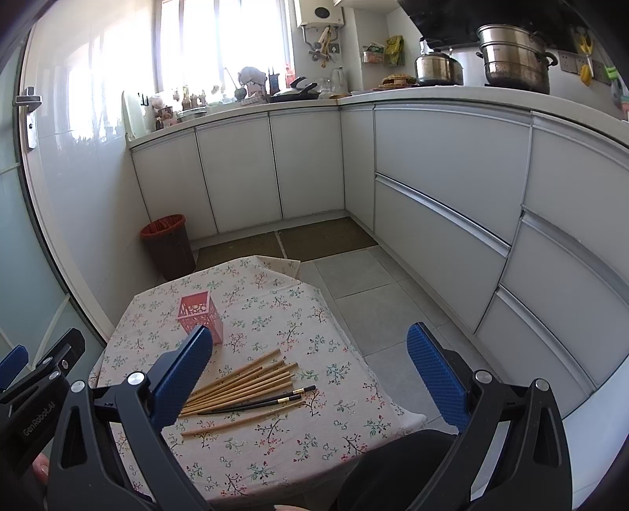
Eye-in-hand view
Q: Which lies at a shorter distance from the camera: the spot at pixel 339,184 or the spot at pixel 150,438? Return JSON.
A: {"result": "spot at pixel 150,438"}
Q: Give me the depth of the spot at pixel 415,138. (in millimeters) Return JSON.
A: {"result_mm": 701}
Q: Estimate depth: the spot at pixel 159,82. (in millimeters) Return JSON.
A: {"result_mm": 1230}
